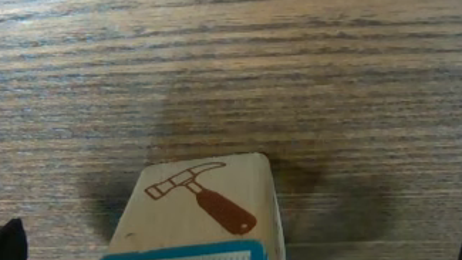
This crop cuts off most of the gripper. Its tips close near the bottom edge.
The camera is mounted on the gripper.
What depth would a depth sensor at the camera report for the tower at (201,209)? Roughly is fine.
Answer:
The camera is 9 centimetres from the tower.
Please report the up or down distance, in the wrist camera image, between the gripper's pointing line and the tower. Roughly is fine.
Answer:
Roughly 1 centimetre up.
